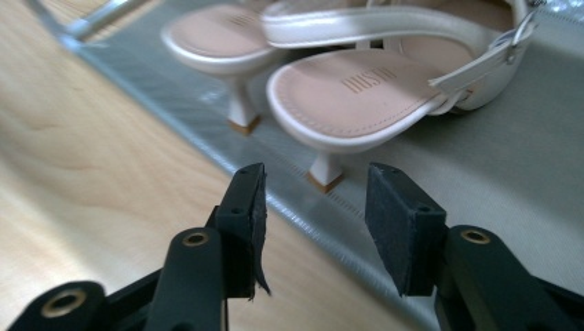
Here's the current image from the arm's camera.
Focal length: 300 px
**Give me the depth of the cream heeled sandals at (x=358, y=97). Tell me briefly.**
Estimated at 116 millimeters.

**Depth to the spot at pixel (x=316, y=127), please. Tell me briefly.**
103 millimeters, roughly.

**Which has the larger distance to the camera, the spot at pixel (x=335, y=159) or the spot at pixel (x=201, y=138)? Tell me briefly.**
The spot at pixel (x=201, y=138) lies farther out.

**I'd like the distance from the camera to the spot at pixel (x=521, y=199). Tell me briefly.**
Roughly 158 millimeters from the viewpoint.

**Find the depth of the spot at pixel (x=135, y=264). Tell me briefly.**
Estimated at 155 millimeters.

